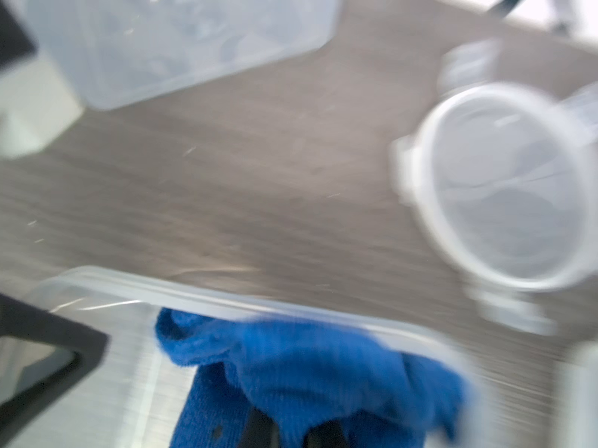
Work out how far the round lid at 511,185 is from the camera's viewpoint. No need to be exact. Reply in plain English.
In this image, the depth of the round lid at 511,185 is roughly 7 inches.
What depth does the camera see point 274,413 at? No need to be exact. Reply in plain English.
Point 274,413 appears at a camera distance of 3 inches.
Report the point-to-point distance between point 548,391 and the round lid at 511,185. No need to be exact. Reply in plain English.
The segment joining point 548,391 and the round lid at 511,185 has a length of 5 inches.
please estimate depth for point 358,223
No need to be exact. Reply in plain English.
The distance between the lens and point 358,223 is 7 inches.
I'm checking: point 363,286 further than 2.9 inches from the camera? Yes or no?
Yes
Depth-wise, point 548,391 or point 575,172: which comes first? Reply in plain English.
Of point 548,391 and point 575,172, the shallower in depth is point 548,391.
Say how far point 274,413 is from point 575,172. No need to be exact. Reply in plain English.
The distance of point 274,413 from point 575,172 is about 11 inches.
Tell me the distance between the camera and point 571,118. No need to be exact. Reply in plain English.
The camera's distance to point 571,118 comes out to 8 inches.
